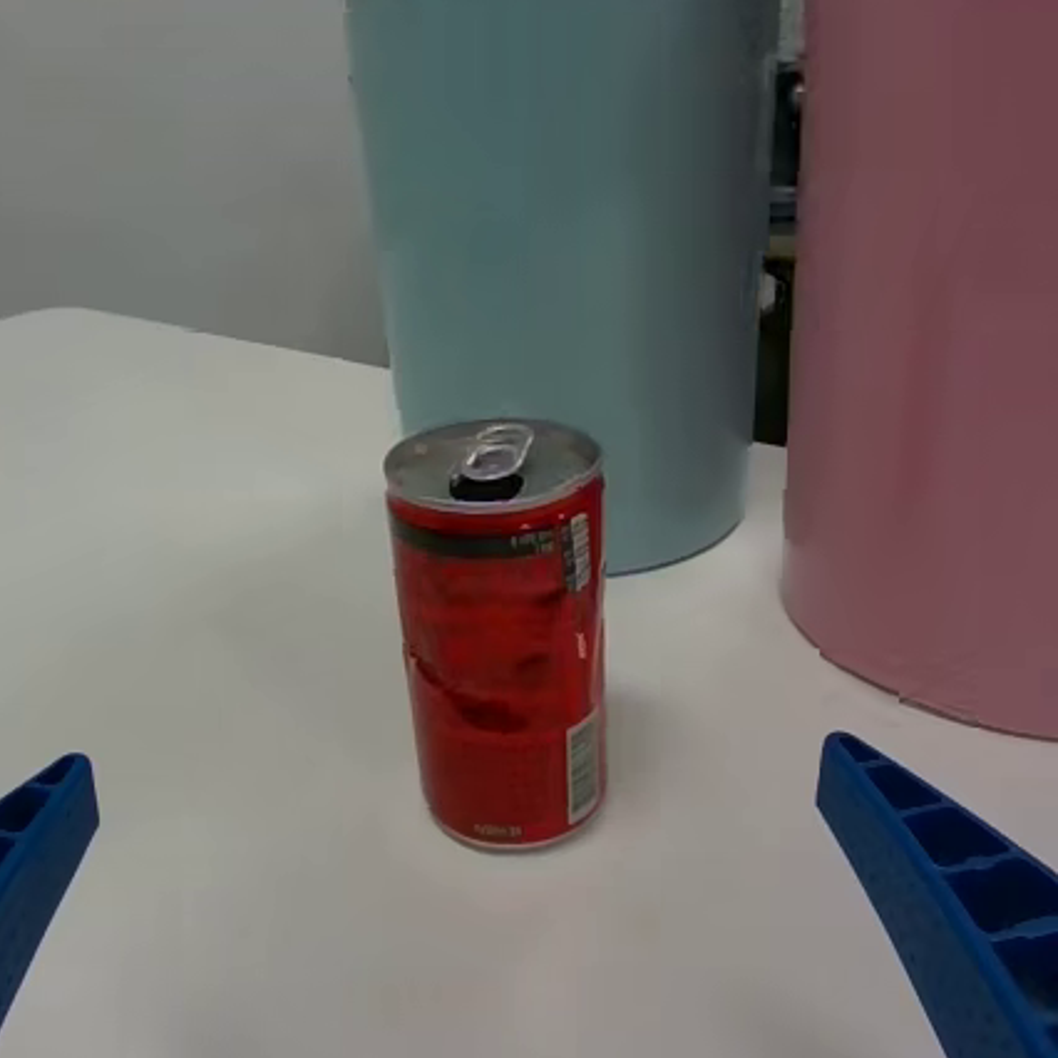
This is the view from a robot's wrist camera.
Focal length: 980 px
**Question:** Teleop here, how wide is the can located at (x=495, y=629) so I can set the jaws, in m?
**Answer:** Somewhere near 0.048 m.

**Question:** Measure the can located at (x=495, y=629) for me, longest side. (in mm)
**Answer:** 111 mm.

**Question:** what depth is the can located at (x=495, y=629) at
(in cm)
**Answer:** Roughly 22.2 cm.

